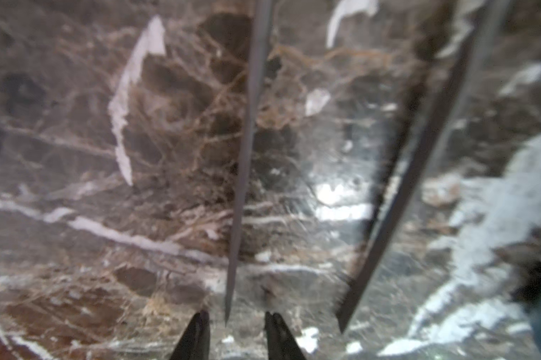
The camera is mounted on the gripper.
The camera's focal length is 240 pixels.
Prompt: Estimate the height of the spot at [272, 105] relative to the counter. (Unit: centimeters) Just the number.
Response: 0.0

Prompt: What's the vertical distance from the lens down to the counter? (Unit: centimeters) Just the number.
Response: 6.3

